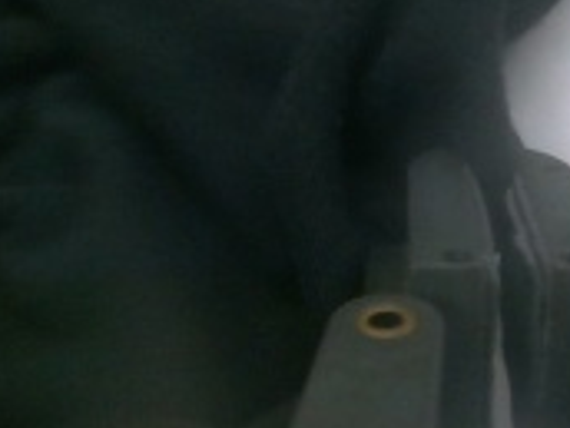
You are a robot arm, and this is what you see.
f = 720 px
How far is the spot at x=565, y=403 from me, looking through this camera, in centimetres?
Looks like 7.6 centimetres.
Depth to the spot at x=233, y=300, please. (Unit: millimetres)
Its depth is about 115 millimetres.
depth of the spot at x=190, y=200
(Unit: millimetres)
Approximately 128 millimetres.
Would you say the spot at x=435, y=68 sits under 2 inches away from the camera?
no
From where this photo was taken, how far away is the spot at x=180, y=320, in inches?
4.4 inches.
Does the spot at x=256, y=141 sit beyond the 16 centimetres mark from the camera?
no
